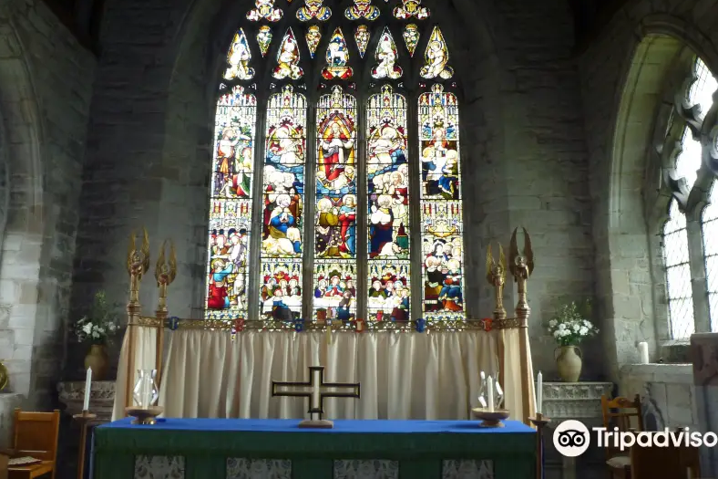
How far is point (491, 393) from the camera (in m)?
4.871
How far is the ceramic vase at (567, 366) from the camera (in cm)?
753.5
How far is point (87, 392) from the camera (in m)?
5.094
